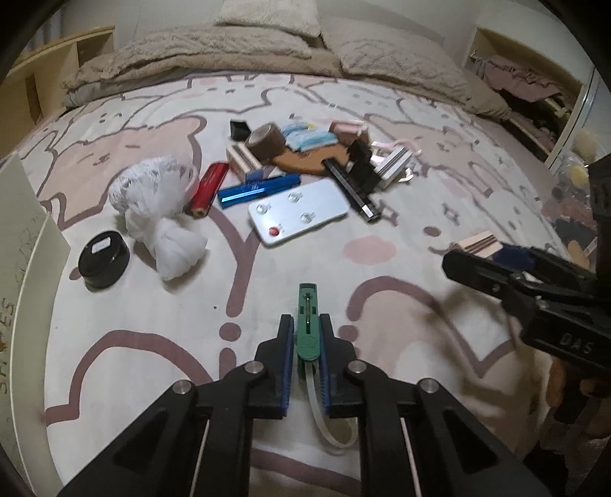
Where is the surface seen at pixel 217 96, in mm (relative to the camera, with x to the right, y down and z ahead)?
(-174, -337, 369)

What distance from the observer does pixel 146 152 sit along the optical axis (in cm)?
25.0

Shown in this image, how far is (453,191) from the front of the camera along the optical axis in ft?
0.908

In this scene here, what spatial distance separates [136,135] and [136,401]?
1.267 ft

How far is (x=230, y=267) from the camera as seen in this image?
165 mm

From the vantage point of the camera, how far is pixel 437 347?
5.61 inches

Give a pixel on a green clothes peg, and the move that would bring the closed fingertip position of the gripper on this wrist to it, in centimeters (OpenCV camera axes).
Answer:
(307, 321), offset (0.3, -0.6, -2.0)

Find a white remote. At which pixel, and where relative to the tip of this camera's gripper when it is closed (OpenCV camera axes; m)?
(299, 214), offset (-0.003, -0.074, 0.060)

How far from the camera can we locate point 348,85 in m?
0.517

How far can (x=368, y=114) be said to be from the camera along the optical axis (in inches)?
15.36

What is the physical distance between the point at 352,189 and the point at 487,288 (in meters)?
0.149

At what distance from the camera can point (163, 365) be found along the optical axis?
4.53 inches

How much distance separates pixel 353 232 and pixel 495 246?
0.120 m

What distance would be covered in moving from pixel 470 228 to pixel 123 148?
1.641ft

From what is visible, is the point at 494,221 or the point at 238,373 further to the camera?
the point at 494,221

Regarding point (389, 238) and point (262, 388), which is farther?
point (389, 238)

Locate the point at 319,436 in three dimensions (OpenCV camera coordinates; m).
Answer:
(0.009, 0.098, 0.105)

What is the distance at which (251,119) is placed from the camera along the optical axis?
1.027 feet
